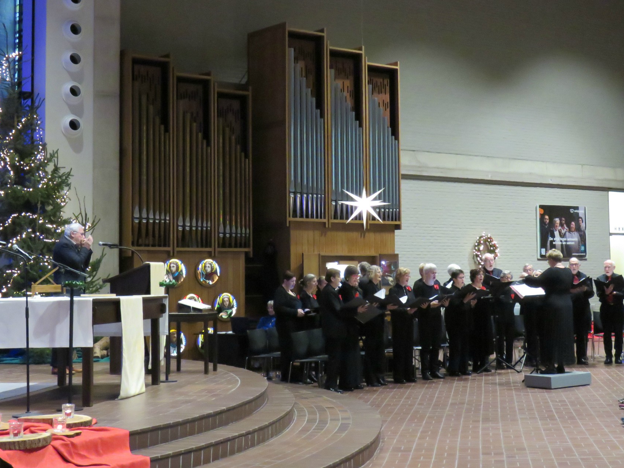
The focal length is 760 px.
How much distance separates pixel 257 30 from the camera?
1290 centimetres

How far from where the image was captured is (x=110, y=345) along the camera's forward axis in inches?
304

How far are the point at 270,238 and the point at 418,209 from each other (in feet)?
12.6

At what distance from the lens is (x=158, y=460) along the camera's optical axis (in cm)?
454

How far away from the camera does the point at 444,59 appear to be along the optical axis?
15.5 m

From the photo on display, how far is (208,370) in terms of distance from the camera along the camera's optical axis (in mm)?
7676

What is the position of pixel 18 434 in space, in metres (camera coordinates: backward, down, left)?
(-3.97, 1.03, 1.52)

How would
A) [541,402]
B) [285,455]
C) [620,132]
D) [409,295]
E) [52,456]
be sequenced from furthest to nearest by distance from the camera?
[620,132], [409,295], [541,402], [285,455], [52,456]

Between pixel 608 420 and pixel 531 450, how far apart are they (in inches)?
66.4

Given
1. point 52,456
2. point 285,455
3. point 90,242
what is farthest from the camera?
point 90,242

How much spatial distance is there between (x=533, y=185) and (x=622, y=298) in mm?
5359

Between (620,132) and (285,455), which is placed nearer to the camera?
(285,455)

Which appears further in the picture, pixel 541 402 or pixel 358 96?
pixel 358 96

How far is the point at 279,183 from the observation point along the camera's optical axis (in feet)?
39.6

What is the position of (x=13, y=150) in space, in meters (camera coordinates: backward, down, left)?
(-9.77, -1.06, 3.80)

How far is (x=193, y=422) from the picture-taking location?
5.12 m

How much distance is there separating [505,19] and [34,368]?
40.4 ft

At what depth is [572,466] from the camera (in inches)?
215

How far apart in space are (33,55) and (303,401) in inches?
252

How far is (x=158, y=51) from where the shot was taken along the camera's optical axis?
12511 mm

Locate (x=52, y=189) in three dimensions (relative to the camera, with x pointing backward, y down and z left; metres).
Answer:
(-9.72, -0.57, 3.28)

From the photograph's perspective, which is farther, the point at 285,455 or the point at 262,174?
the point at 262,174

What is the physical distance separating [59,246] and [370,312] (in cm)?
389
